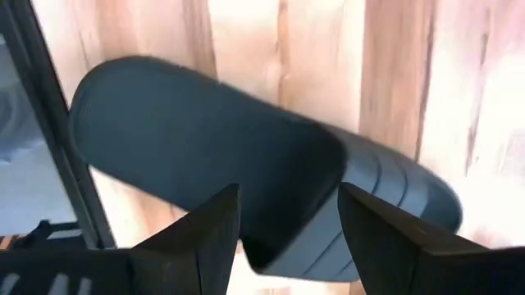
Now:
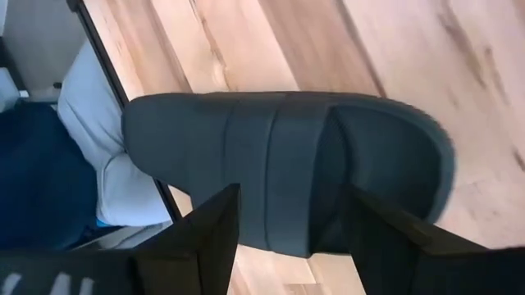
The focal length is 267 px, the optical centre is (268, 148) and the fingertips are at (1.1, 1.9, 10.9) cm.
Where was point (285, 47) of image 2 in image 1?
[367, 91]
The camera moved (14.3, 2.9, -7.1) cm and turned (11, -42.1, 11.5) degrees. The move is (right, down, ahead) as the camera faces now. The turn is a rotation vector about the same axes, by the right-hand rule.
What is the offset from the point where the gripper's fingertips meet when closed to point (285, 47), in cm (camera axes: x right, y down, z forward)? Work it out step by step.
Match in image 1: (367, 91)
Lens distortion: small
Without the rotation = (367, 91) rotated by (-11, 42.1, -11.5) degrees = (725, 52)
Parallax in x = 725 - 285 = 440 px
Pixels from centre = 725 - 268 = 457 px
Depth = (focal length * move right - pixels from centre * move ahead) / parallax = (267 * 14.3 - 457 * (-7.1)) / 440 = (3818.1 - (-3244.7)) / 440 = 7062.8 / 440 = 16.1 cm
Right of the camera = (x - centre x) * depth / focal length = (285 - 268) * 16.1 / 267 = 1.0 cm
Down from the camera = (y - centre y) * depth / focal length = (47 - 148) * 16.1 / 267 = -6.1 cm
From the fingertips = (right, down, depth) - fingertips = (1.0, -6.1, 16.1) - (1.1, 1.9, 10.9) = (-0.1, -8.0, 5.2) cm
If I closed now, would that point be between the fingertips? no
